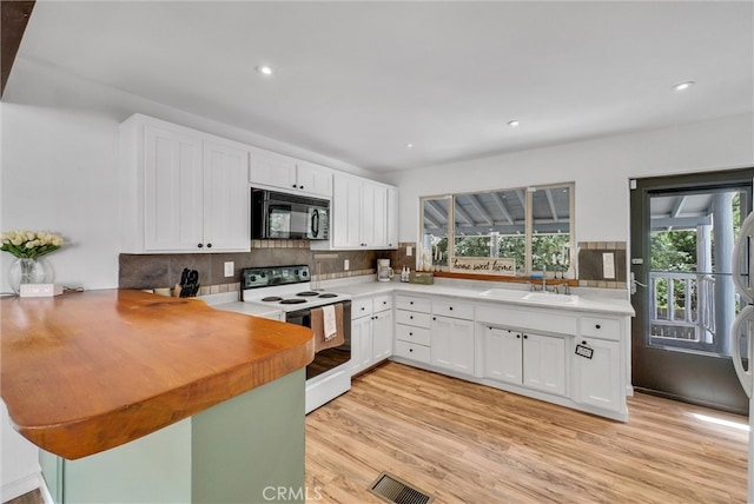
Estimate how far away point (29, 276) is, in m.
1.739
